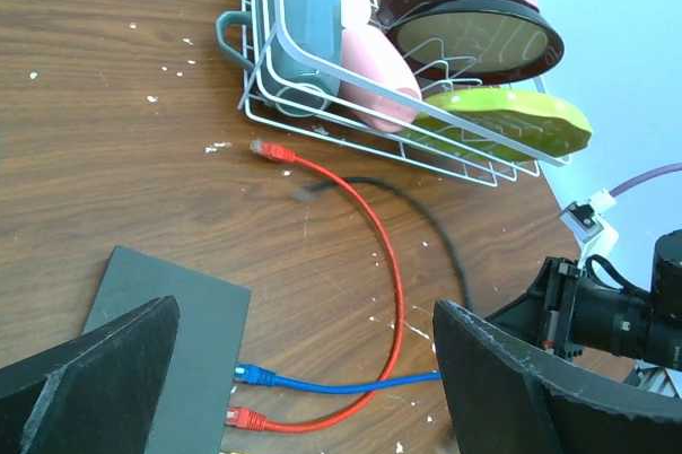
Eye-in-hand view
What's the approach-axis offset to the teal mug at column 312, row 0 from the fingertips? About 32.4cm.
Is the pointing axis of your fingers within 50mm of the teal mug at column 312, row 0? Yep.
